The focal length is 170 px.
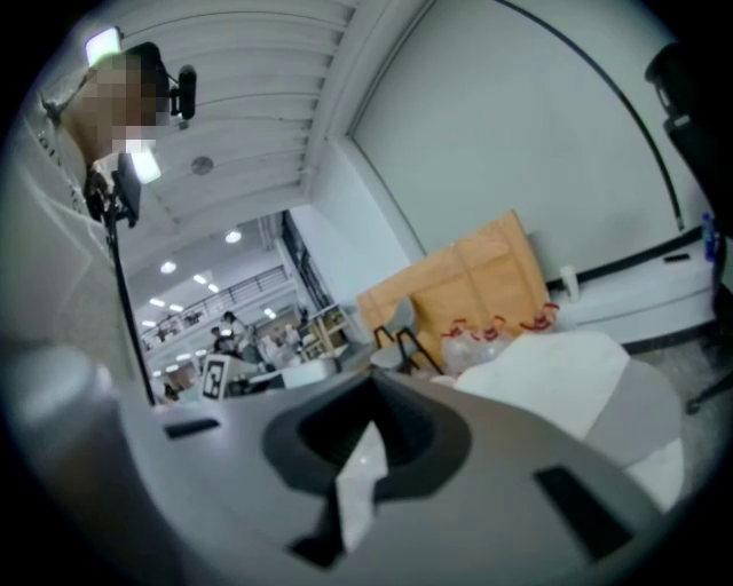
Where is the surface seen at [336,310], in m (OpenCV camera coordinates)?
(-0.493, 0.313, 2.357)

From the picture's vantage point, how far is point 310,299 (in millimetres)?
5522

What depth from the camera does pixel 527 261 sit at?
0.688 meters

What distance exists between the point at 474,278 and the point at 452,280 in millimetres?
156

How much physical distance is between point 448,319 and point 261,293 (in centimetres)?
663.7

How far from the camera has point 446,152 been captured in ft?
3.152

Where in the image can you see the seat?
(560, 367)

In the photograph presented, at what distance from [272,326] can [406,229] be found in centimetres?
586.5

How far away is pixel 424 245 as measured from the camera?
147.2 centimetres

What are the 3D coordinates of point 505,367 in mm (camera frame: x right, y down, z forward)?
(465, 278, 485)

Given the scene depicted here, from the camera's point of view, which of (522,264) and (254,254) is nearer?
(522,264)

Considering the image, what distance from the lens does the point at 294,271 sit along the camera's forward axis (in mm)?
5716

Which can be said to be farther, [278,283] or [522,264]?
[278,283]

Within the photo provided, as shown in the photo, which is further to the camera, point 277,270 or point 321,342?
point 277,270

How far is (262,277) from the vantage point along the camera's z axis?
6042mm

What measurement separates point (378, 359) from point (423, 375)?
1.799ft

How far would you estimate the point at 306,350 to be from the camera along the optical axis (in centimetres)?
207.5

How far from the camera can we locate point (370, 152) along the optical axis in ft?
4.711
